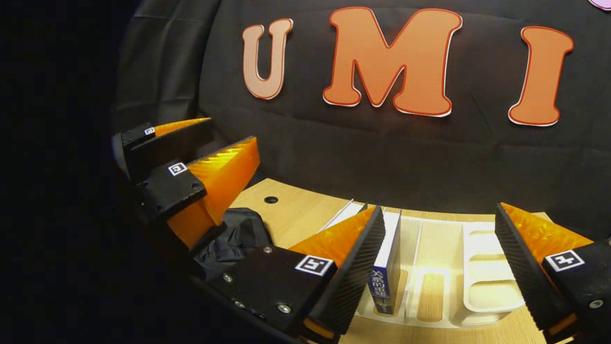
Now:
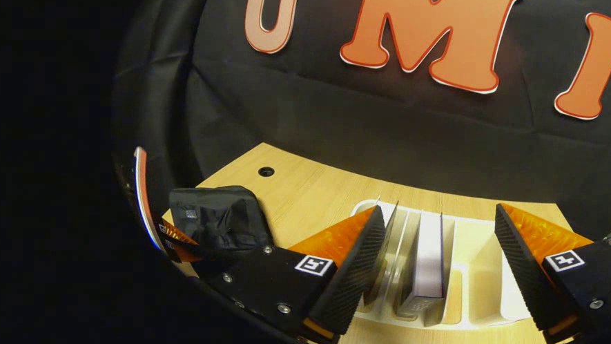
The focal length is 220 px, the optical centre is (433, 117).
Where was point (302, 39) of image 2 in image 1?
[292, 86]
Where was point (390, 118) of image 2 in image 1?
[369, 146]
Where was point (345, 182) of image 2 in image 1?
[340, 207]
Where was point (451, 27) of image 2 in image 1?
[405, 65]
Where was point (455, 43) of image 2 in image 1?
[410, 78]
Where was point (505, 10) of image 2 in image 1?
[446, 43]
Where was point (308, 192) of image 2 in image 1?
[307, 216]
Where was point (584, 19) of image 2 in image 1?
[520, 34]
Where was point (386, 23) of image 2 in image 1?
[355, 68]
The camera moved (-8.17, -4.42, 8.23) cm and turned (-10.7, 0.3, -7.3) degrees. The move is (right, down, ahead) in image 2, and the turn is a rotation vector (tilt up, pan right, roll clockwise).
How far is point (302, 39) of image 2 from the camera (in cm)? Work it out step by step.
In image 1: (292, 86)
Lens distortion: too large to triangulate
Depth: about 44.1 cm
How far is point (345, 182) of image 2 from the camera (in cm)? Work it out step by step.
In image 1: (340, 207)
Lens distortion: too large to triangulate
Depth: about 58.8 cm
